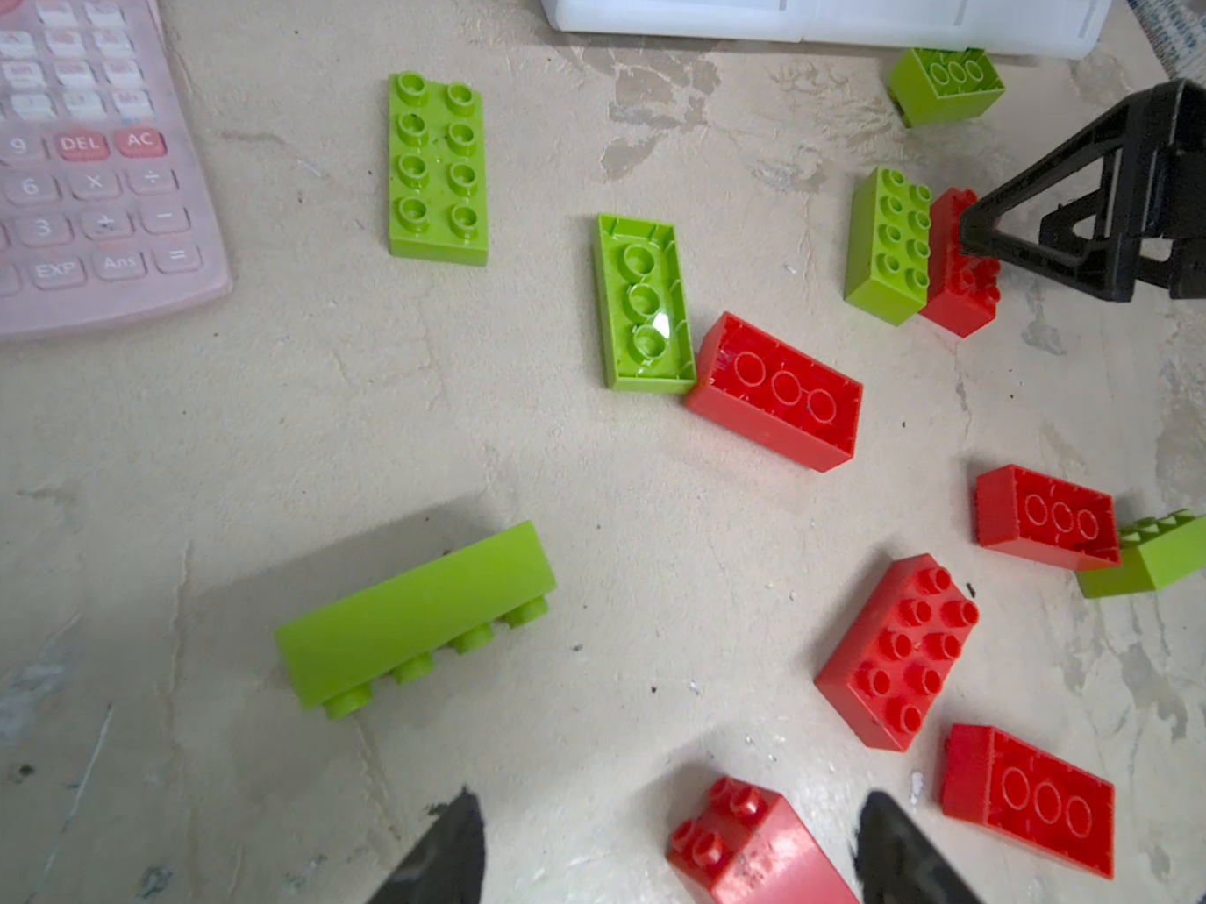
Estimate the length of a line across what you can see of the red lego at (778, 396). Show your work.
Actual size: about 3.7 cm
Opposite edges: (756, 441), (801, 352)
Size in pixels = sqrt((801 - 756)^2 + (441 - 352)^2) = 100 px
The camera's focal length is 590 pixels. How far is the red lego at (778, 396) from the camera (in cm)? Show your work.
Distance from the camera = focal length * actual size / size in pixels = 590 * 3.7 / 100 = 21.8 cm
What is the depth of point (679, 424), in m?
0.23
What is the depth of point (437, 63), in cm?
22.8
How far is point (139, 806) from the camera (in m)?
0.14
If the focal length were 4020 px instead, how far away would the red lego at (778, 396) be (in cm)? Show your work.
Distance from the camera = focal length * actual size / size in pixels = 4020 * 3.7 / 100 = 148.7 cm
